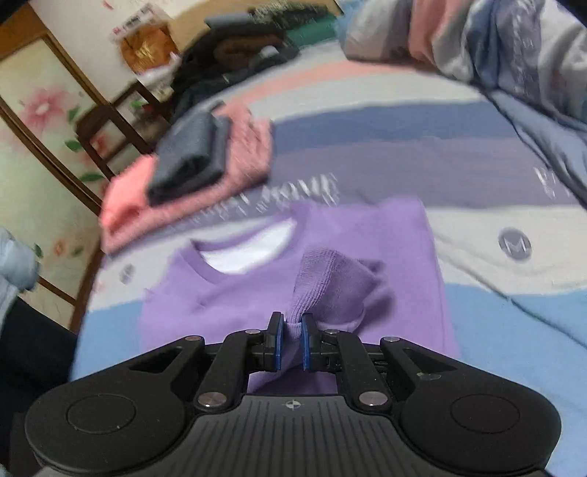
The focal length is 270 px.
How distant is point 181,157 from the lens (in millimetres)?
379

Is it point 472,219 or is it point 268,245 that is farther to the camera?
point 268,245

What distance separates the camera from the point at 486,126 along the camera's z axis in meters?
0.314

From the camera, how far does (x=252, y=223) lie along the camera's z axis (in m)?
0.361

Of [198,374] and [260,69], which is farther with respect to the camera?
[260,69]

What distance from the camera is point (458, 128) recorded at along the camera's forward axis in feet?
1.091

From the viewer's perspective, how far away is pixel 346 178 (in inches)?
13.75

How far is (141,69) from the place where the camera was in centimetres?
128.5

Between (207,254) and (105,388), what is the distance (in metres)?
0.311

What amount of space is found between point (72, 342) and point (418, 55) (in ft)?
3.277

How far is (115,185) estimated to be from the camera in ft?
1.603

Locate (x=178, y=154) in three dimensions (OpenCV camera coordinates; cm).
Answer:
(-18.4, -16.1, 38.7)

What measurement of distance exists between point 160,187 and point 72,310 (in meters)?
1.481

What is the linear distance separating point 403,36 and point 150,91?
5.007 feet

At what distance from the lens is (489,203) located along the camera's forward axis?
24.6 cm

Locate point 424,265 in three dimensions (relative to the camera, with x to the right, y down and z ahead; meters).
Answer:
(0.110, 0.009, 0.211)

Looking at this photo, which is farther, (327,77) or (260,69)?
(260,69)

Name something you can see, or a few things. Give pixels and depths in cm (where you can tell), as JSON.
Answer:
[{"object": "striped bedsheet", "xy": [403, 121], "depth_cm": 38.4}, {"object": "rumpled duvet", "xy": [514, 55]}, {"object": "sweatshirt", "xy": [396, 257]}, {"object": "folded pink garment", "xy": [253, 146], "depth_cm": 43.7}]
